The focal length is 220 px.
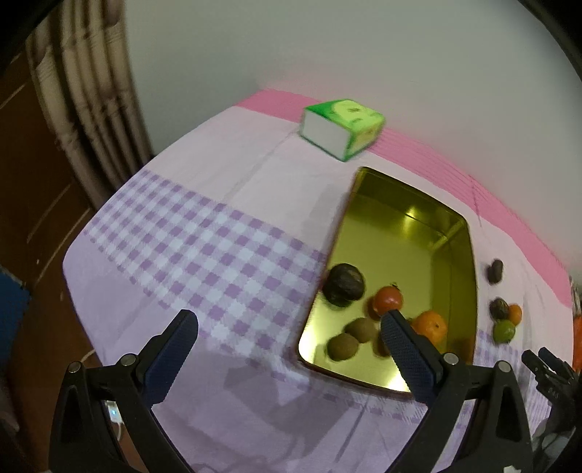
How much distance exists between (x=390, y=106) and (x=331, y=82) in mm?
145

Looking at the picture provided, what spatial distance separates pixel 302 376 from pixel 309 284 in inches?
3.49

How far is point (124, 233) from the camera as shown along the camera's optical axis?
222 millimetres

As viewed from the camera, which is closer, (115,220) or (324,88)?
(115,220)

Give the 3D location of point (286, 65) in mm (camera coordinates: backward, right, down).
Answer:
(-407, -7, -434)

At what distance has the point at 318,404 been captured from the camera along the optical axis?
16.0cm

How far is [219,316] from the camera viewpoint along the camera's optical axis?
0.191 metres

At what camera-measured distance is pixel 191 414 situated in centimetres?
14.1

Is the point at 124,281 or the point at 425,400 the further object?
the point at 124,281

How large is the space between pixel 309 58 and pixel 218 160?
0.343 meters

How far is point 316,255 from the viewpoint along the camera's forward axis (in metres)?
0.236

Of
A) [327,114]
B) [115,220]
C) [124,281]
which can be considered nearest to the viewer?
[124,281]

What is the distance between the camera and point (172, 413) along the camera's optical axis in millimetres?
137

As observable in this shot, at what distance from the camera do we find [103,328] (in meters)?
0.162

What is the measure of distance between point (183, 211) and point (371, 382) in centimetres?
27.5

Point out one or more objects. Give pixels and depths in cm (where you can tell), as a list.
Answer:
- gold tin tray (418, 225): 27.7 cm
- dark round fruit (344, 284): 19.1 cm
- checked band (204, 247)
- green tissue box (342, 123): 28.8 cm
- curtain (84, 90)
- red fruit (388, 300): 19.1 cm

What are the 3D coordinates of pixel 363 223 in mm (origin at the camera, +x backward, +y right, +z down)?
(-264, 90, -29)

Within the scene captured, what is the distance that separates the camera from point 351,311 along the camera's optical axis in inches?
8.14
